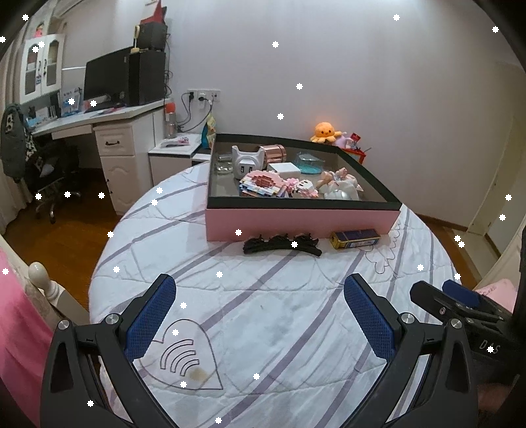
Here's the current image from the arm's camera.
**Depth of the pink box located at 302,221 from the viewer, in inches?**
Estimated at 9.1 in.

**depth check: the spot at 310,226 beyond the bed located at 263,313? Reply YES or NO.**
YES

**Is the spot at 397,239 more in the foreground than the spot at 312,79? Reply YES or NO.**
YES

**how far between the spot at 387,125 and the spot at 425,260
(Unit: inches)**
I'd say 58.4 in.

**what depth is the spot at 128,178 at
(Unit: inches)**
Its depth is about 41.3 in.

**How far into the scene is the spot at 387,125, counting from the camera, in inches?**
It's roughly 48.9 in from the lens.

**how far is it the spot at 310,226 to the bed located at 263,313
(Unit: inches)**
4.8 in or so.

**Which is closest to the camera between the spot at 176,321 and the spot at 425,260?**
I'd say the spot at 176,321.

